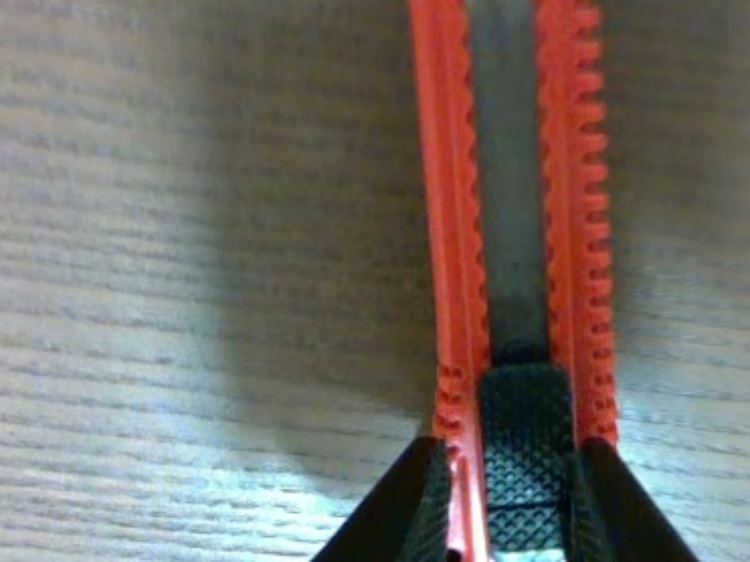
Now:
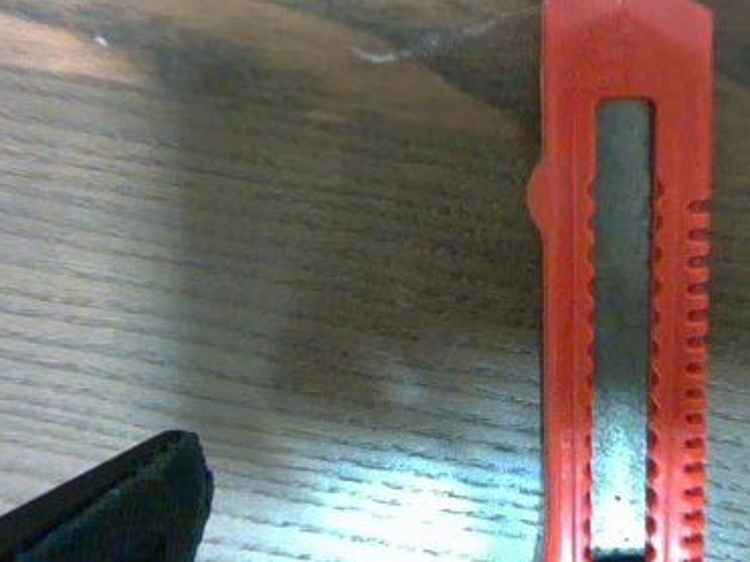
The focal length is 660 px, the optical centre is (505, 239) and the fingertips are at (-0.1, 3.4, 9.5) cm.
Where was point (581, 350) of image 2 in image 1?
[457, 80]
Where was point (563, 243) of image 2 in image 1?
out of view
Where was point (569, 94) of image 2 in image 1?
out of view
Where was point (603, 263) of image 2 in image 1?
out of view
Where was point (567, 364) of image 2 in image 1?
[442, 97]
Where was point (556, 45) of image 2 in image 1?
out of view
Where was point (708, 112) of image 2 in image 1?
out of view
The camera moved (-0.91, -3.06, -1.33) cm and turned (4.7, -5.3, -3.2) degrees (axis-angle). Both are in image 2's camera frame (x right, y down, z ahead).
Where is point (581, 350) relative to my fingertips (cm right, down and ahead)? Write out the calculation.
Match in image 1: (457, 80)
Lens distortion: small
With the camera's turn undone = (457, 80) rotated by (-4.7, 5.3, 3.2) degrees = (526, 136)
Parallax in y = 136 - 350 = -214 px
Pixels from centre = 136 - 239 = -103 px
Depth = (focal length * move down - pixels from centre * move ahead) / parallax = (660 * (-3.06) - (-103) * (-1.33)) / (-214) = (-2019.6 - 136.99) / (-214) = -2156.59 / (-214) = 10.1 cm
Right of the camera = (x - centre x) * depth / focal length = (581 - 505) * 10.1 / 660 = 1.2 cm
Down from the camera = (y - centre y) * depth / focal length = (350 - 239) * 10.1 / 660 = 1.7 cm
Offset = (right, down, depth) - fingertips = (1.2, 1.7, 10.1) - (-0.1, 3.4, 9.5) = (1.3, -1.7, 0.6) cm
Is that point where the fingertips would close? maybe
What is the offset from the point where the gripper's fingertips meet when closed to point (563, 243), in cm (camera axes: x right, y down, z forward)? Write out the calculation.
Match in image 1: out of view, so can't triangulate
Estimated depth ~ 10.0 cm
Right of the camera = (x - centre x) * depth / focal length = (563 - 505) * 10.0 / 660 = 0.9 cm
Down from the camera = (y - centre y) * depth / focal length = (243 - 239) * 10.0 / 660 = 0.1 cm
Offset = (right, down, depth) - fingertips = (0.9, 0.1, 10.0) - (-0.1, 3.4, 9.5) = (1.0, -3.3, 0.5) cm
Is that point where the fingertips would close? no
